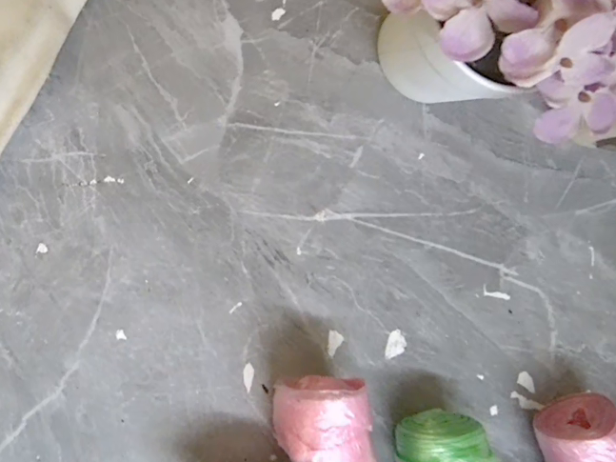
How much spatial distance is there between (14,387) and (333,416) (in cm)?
13.0

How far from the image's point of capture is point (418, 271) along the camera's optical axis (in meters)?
0.339

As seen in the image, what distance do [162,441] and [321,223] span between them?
0.386ft

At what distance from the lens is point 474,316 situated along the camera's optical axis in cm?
34.8

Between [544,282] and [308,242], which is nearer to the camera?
[308,242]

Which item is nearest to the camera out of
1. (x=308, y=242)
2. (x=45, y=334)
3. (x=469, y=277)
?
(x=45, y=334)

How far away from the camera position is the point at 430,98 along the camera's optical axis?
1.107 ft

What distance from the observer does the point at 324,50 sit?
1.072 ft

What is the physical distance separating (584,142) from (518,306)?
3.33 inches

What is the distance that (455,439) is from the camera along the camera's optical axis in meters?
0.305

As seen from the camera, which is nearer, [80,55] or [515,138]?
[80,55]

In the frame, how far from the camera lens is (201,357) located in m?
0.293

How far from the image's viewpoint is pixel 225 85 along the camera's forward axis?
12.01 inches

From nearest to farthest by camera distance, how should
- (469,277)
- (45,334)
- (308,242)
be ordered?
(45,334), (308,242), (469,277)

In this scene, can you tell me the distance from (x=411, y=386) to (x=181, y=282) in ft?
0.379

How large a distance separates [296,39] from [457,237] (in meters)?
0.118

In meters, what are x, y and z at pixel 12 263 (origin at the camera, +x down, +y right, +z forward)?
(0.015, -0.127, 0.260)

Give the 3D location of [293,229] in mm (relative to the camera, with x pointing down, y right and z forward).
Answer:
(-2, -9, 315)

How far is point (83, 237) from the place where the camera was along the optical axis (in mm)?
274

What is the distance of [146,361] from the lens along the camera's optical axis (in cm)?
28.3

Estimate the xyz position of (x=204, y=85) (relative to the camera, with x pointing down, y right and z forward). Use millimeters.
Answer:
(-65, -49, 301)

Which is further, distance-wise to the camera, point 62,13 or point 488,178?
point 488,178

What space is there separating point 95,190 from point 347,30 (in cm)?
14.7
